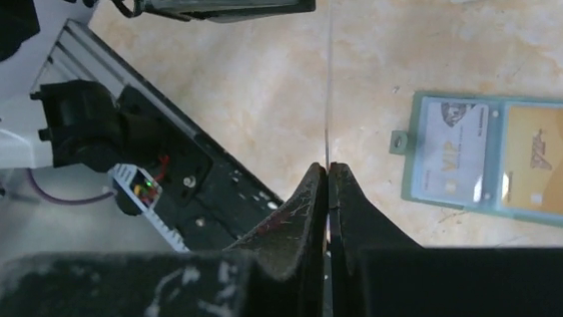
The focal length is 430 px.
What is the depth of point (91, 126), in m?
0.442
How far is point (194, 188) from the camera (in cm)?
51.7
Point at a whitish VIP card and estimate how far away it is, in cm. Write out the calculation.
Position in the image: (453, 140)
Edges: (446, 202), (456, 103)
Size in the image = sqrt((456 - 446)^2 + (202 - 103)^2) = 100 px
Physical size: about 8.9 cm
Depth = focal length * physical size / size in the image = 430 * 8.9 / 100 = 38.3 cm
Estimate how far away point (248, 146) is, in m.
0.503
